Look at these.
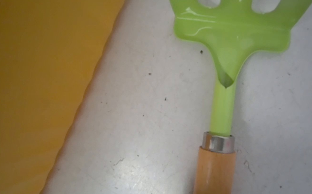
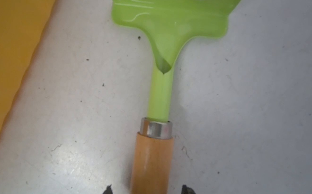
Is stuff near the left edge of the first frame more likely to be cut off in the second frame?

yes

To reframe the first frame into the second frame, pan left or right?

right

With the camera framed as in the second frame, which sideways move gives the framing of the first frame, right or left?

left

